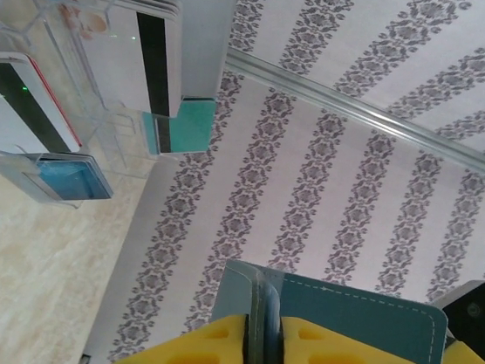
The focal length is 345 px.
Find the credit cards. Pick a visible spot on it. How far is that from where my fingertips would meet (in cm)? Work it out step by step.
Where the fingertips would meet: pixel (264, 333), depth ≈ 9.4 cm
Credit cards: pixel (157, 57), depth ≈ 18.3 cm
Ahead = object depth - fingertip depth = 18.3 - 9.4 = 8.9 cm
Right of the fingertips ≈ -5.6 cm
Down from the fingertips ≈ -11.5 cm
Distance = sqrt(ahead^2 + right^2 + down^2) = sqrt(8.9^2 + (-5.6)^2 + (-11.5)^2) = 15.6 cm
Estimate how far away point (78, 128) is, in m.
0.210
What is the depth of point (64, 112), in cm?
18.5
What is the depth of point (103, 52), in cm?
18.1
